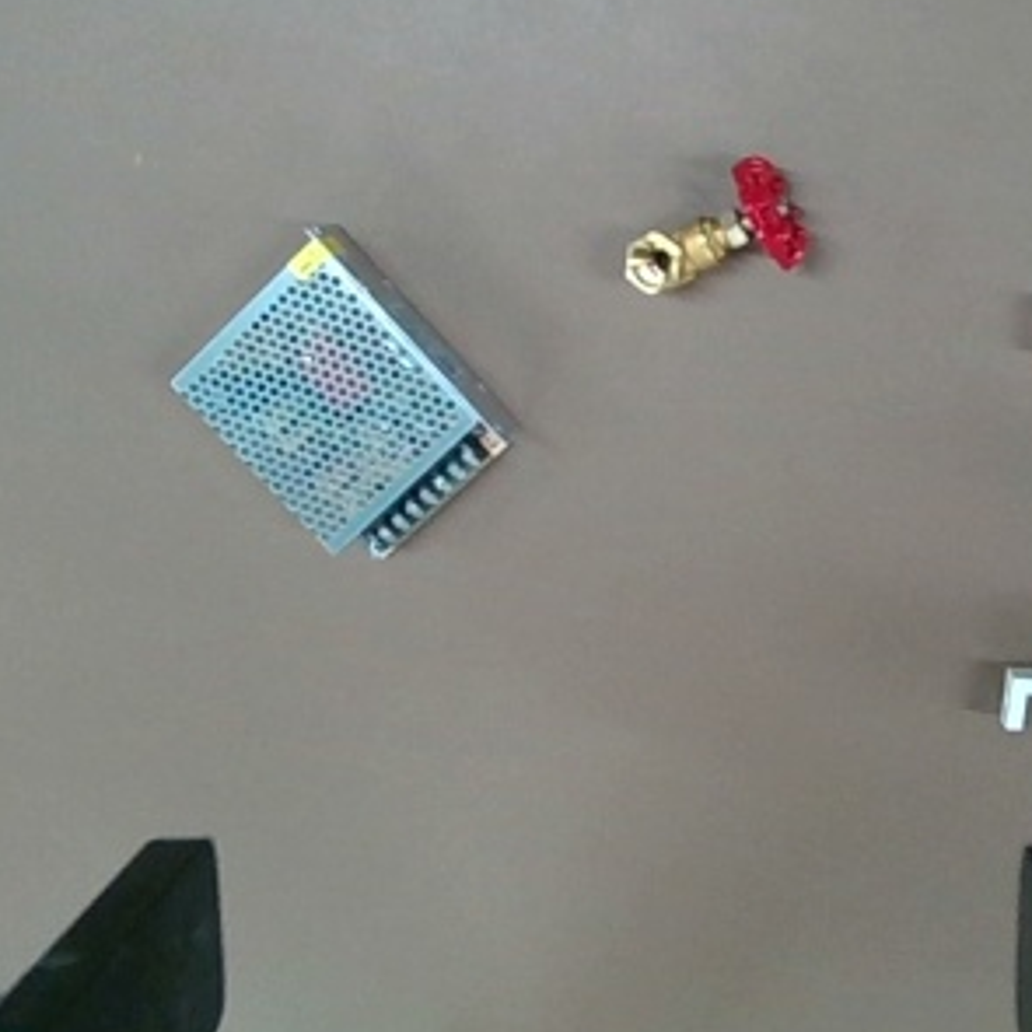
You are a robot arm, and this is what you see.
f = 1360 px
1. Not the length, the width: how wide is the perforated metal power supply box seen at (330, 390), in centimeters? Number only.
13
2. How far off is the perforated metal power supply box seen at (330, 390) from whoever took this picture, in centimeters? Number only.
62
